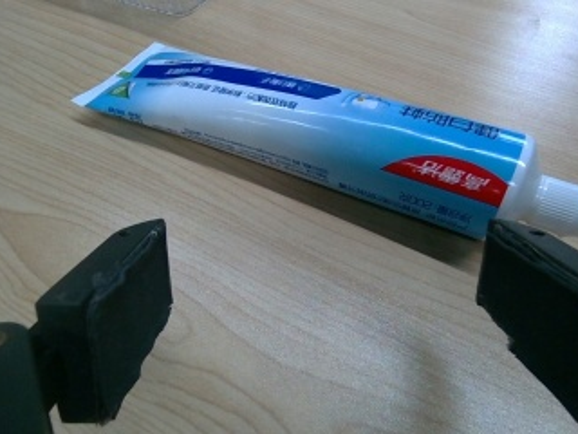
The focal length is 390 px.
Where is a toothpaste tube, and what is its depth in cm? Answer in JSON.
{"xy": [441, 167], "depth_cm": 12.4}
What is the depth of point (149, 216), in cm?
15.6
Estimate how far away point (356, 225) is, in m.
0.150
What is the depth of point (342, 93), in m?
0.144
